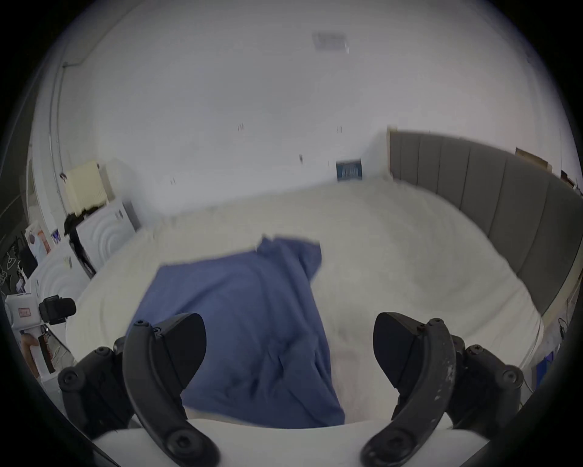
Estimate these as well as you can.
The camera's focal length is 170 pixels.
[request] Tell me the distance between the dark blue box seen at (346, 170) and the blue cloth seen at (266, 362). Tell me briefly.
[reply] Somewhere around 1.119 meters.
